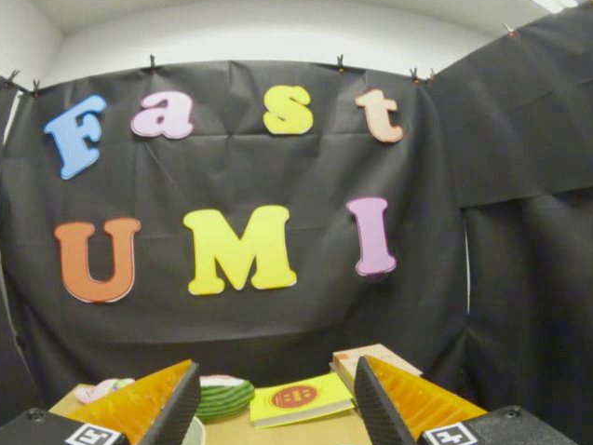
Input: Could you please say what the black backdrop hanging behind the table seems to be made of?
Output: Fabric or thin sheeting
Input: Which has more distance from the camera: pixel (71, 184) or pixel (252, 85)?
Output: pixel (252, 85)
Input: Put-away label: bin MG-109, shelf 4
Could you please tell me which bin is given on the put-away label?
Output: The label gives bin MG-109.
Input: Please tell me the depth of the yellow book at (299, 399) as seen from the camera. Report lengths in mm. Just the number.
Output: 661
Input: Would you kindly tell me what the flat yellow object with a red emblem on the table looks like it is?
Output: It looks like a yellow book lying flat.
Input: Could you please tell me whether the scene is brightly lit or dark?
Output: Brightly lit
